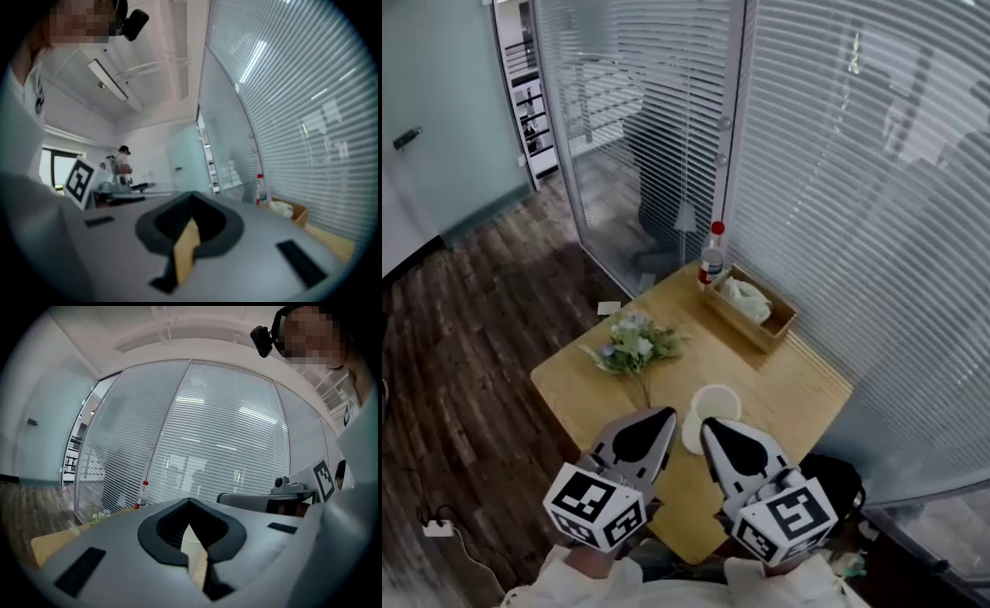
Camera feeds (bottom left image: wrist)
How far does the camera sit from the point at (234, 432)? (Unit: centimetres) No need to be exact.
58
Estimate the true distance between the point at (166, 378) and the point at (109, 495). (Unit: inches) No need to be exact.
49
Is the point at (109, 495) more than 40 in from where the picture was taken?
no
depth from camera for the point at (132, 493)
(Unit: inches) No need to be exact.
22
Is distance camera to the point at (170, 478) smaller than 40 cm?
no
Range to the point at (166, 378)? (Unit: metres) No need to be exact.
0.74
